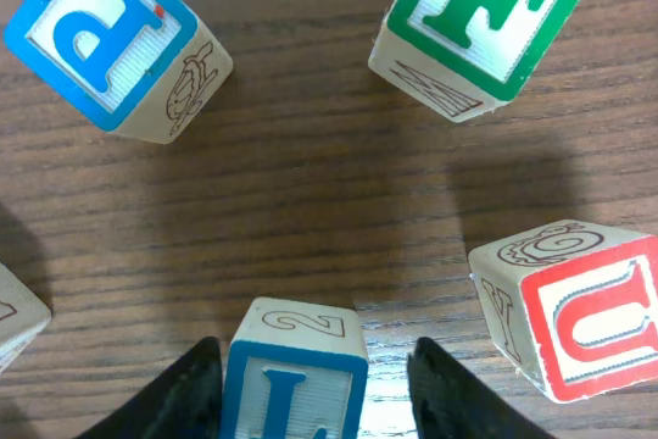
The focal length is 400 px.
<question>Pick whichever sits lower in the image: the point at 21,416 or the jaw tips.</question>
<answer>the point at 21,416</answer>
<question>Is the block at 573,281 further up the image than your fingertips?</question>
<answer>yes</answer>
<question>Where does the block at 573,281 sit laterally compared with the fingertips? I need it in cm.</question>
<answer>right 5.5 centimeters</answer>
